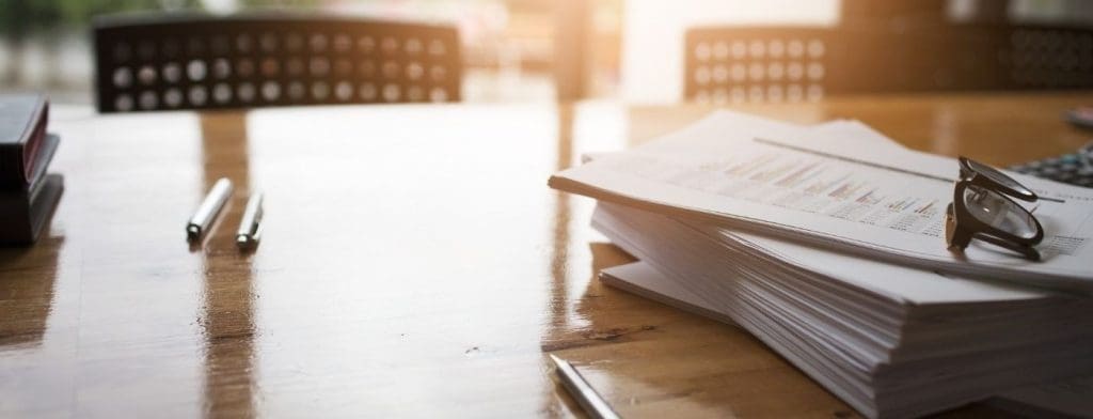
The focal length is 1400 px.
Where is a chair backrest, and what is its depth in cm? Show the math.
Pixel: (271, 60)
Opposite edges: (97, 63), (461, 60)
Size in pixels = √((461 − 97)² + (63 − 60)²) = 364 px
Physical size ≈ 46.7 cm
Depth = focal length × physical size / size in pixels = 1400 × 46.7 / 364 = 179.6 cm
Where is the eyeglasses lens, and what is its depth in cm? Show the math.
Pixel: (999, 213)
Opposite edges: (964, 192), (1035, 232)
Size in pixels = √((1035 − 964)² + (232 − 192)²) = 81 px
Physical size ≈ 4.9 cm
Depth = focal length × physical size / size in pixels = 1400 × 4.9 / 81 = 84.7 cm
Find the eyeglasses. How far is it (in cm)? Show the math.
Pixel: (992, 212)
Opposite edges: (955, 185), (1039, 251)
Size in pixels = √((1039 − 955)² + (251 − 185)²) = 107 px
Physical size ≈ 6.3 cm
Depth = focal length × physical size / size in pixels = 1400 × 6.3 / 107 = 82.4 cm
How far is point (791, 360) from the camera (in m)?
0.810
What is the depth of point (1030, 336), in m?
0.762
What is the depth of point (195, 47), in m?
1.761
